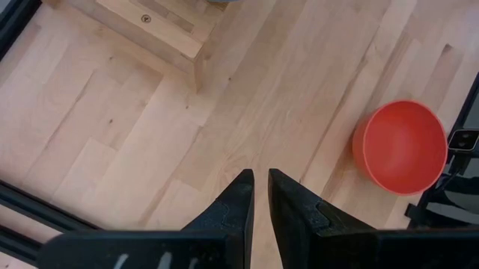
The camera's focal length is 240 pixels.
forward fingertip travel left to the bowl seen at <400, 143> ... 12.2 in
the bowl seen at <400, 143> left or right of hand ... Right
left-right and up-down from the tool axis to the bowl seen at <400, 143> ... Right 10.8 in, down 4.1 in
